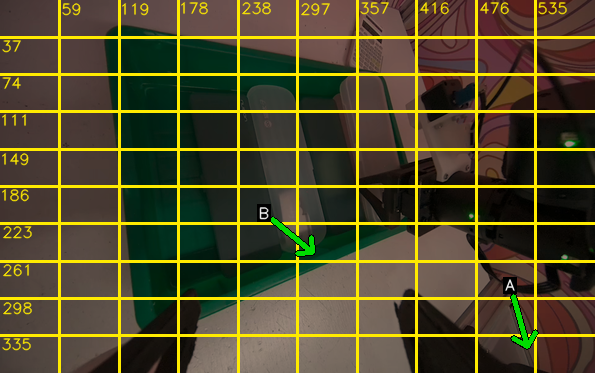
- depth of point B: 0.249 m
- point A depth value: 0.517 m
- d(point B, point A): 0.686 m
